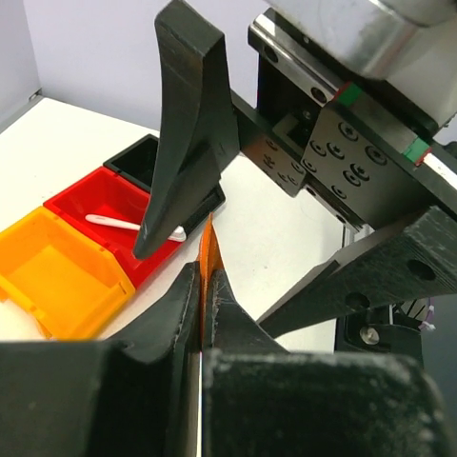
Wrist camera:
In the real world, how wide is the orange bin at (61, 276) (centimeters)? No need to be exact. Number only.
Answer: 12
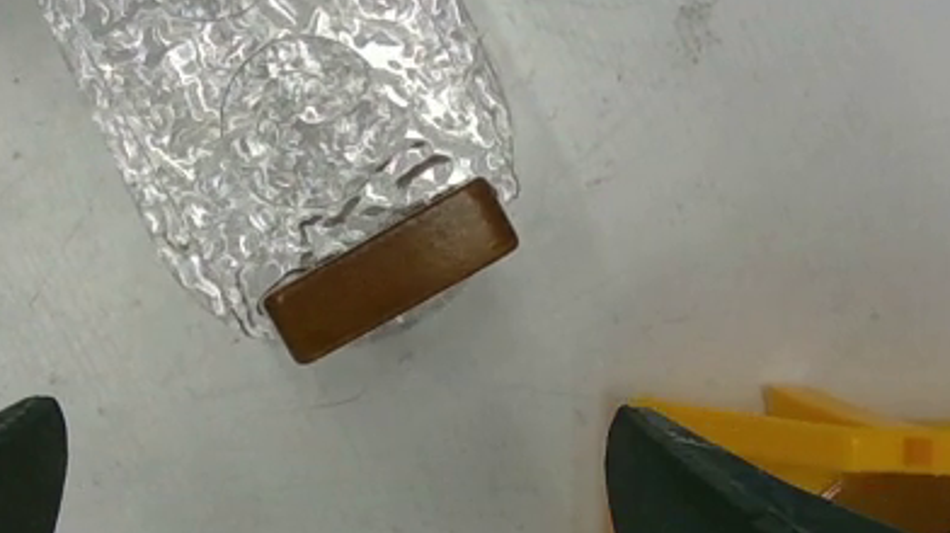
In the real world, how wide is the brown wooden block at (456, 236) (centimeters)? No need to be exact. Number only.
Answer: 2
